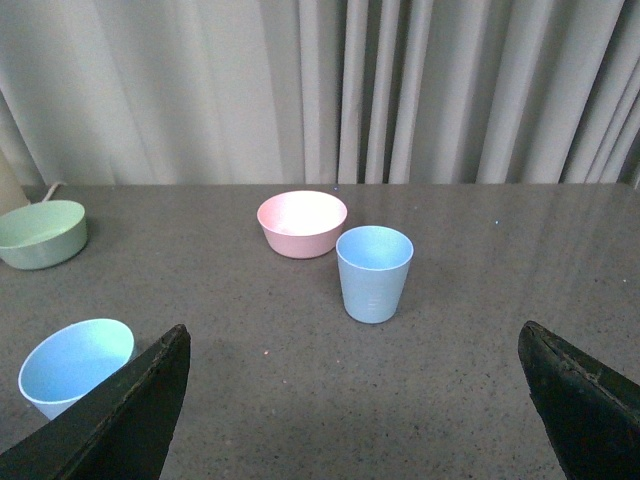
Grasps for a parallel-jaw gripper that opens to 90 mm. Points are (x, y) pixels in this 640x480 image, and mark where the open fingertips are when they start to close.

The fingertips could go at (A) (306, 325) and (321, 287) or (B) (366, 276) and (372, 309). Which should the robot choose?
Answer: B

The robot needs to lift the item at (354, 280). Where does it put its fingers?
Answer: [[330, 284], [415, 288]]

